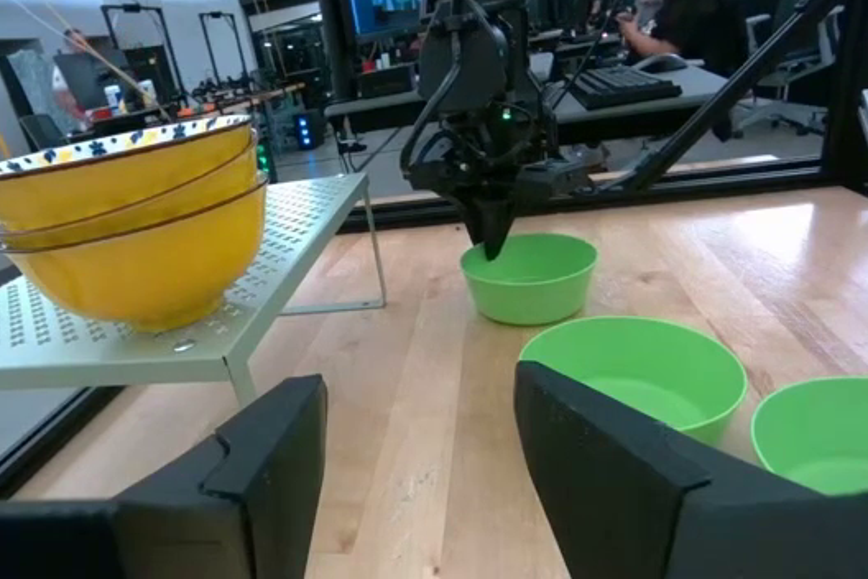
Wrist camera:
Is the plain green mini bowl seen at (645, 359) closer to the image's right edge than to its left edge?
yes
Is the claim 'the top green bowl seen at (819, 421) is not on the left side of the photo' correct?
yes
